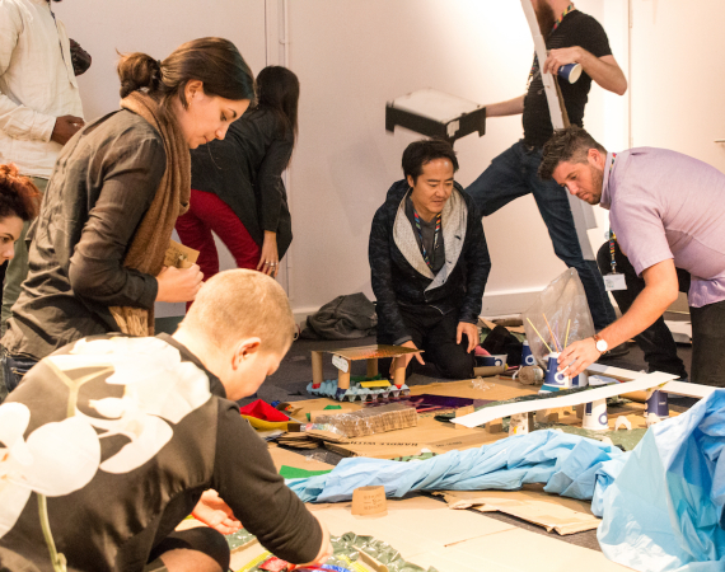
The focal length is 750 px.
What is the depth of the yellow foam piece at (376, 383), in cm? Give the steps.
Endpoints: (360, 384), (390, 382)
True size ≈ 13.0 cm
Size in pixels = √((390 - 360)² + (384 - 382)²) = 30 px
Distance from the camera = focal length · true size / size in pixels = 750 · 13.0 / 30 = 325.0 cm
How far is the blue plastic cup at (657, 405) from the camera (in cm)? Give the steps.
Endpoints: (661, 390), (661, 418)
True size ≈ 9.7 cm
Size in pixels = 418 - 390 = 28 px
Distance from the camera = focal length · true size / size in pixels = 750 · 9.7 / 28 = 259.8 cm
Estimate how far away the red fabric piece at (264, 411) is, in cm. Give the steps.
Endpoints: (240, 407), (288, 420)
True size ≈ 18.7 cm
Size in pixels = √((288 - 240)² + (420 - 407)²) = 50 px
Distance from the camera = focal length · true size / size in pixels = 750 · 18.7 / 50 = 280.5 cm
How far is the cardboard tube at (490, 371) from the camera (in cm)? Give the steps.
Endpoints: (473, 371), (504, 369)
True size ≈ 15.1 cm
Size in pixels = √((504 - 473)² + (371 - 369)²) = 31 px
Distance from the camera = focal length · true size / size in pixels = 750 · 15.1 / 31 = 365.3 cm
